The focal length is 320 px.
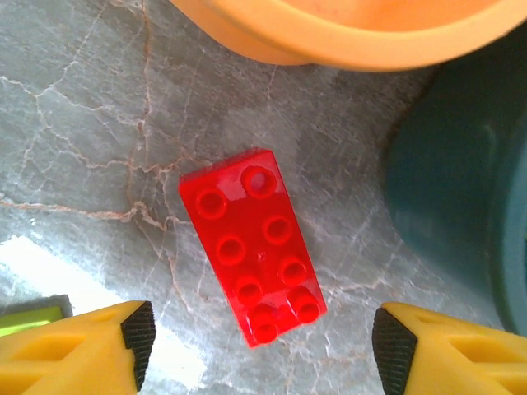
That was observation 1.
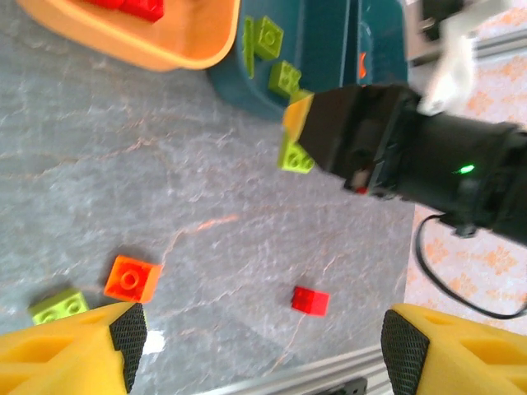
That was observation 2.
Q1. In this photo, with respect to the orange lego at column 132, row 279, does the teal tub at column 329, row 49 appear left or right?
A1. right

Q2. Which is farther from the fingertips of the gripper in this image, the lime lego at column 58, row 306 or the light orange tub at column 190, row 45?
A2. the light orange tub

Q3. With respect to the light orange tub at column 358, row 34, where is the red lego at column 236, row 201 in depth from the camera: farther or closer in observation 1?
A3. farther

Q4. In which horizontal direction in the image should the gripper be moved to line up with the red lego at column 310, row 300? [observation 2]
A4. right

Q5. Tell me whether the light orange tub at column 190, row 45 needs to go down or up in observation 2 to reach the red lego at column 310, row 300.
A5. down

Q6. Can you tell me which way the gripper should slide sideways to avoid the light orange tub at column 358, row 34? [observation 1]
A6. left

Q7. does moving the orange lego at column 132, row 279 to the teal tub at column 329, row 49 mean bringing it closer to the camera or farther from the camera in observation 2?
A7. farther

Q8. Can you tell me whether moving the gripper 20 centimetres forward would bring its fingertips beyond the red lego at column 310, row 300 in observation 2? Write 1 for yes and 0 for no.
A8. 0

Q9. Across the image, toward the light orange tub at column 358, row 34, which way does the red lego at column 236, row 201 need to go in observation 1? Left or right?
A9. right

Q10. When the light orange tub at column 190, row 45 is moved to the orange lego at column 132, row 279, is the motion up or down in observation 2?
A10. down

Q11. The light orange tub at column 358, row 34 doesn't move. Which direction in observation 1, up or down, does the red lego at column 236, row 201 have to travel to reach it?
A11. up

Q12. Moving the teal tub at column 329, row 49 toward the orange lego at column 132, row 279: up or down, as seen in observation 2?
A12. down

